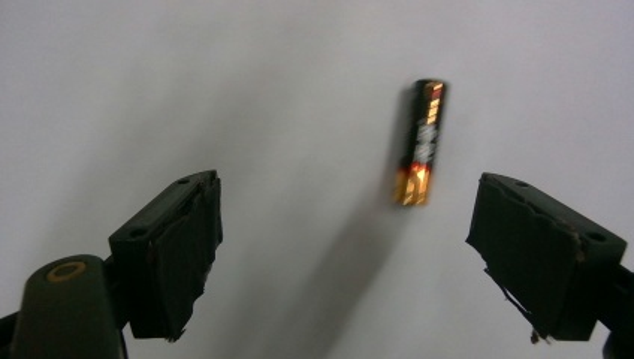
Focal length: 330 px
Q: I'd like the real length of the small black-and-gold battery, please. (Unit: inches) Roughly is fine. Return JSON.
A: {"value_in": 2}
